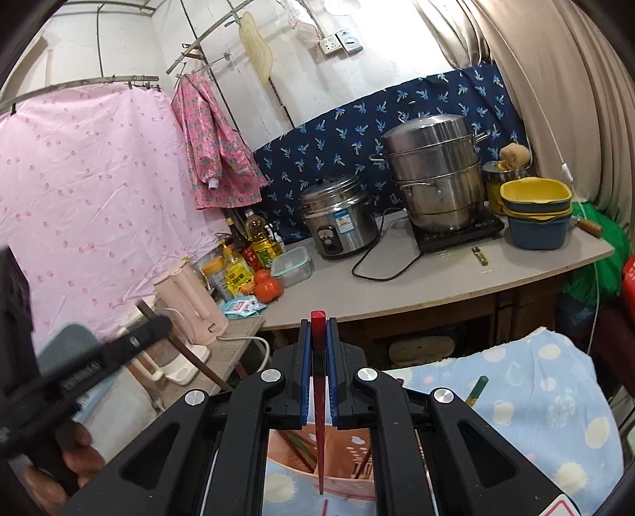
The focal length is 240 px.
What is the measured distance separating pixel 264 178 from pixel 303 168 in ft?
0.658

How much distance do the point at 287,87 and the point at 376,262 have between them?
915 mm

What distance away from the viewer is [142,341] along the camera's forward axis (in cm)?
13.0

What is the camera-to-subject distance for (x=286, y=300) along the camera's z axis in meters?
0.791

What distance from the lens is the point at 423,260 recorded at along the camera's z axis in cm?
65.9

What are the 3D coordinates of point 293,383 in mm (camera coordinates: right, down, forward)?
(-9, 39, 75)

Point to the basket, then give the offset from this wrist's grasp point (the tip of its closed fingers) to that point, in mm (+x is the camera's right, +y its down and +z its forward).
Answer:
(349, 457), offset (40, 217, 126)

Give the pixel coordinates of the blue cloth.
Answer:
(536,397)

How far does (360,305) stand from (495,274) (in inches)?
13.77

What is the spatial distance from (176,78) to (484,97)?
1.480 meters

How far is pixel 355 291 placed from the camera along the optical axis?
676 mm

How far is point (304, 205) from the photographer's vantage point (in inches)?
33.30

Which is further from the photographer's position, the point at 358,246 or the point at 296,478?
the point at 358,246

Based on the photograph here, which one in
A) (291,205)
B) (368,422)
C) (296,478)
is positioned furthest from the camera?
(291,205)

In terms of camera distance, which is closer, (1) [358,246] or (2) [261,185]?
(1) [358,246]

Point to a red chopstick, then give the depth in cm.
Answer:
(318, 330), 10.6 cm

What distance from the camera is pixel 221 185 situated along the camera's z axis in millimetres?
1025

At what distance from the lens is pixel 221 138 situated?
0.913m

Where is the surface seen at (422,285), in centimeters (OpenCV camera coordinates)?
(25.6, 4.5, 57.1)

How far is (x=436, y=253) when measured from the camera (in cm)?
65.9
